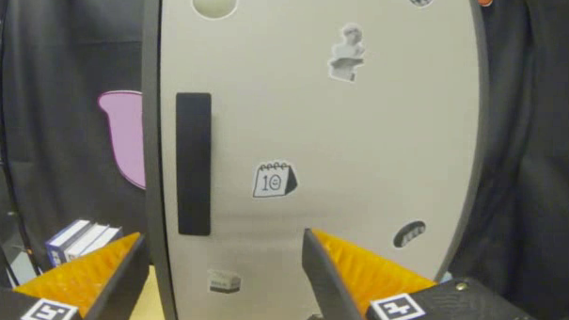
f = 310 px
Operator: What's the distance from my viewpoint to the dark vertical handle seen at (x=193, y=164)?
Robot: 0.273 m
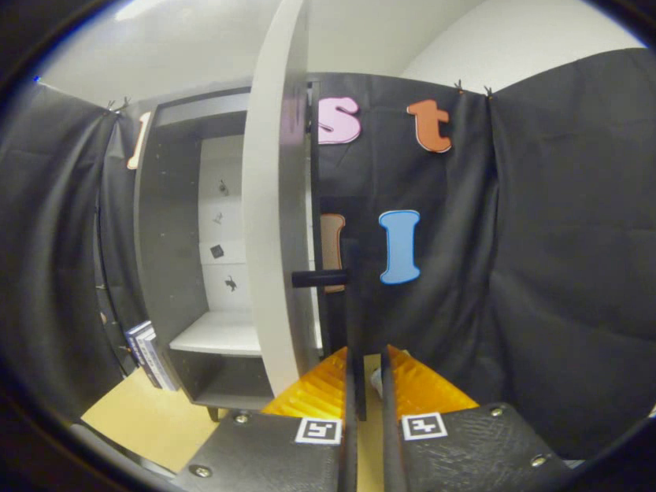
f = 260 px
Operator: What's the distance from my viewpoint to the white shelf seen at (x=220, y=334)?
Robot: 0.574 m
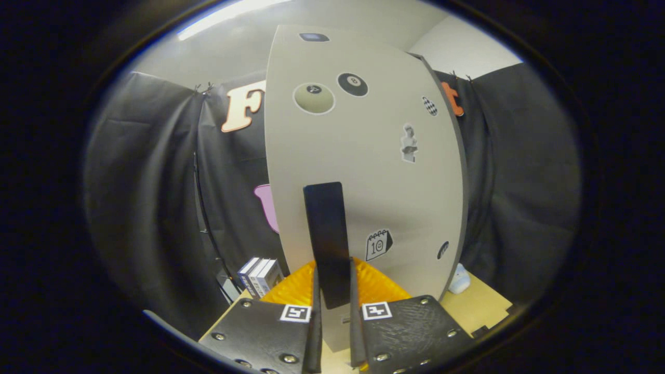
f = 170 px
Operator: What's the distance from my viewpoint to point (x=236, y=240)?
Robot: 0.752 m
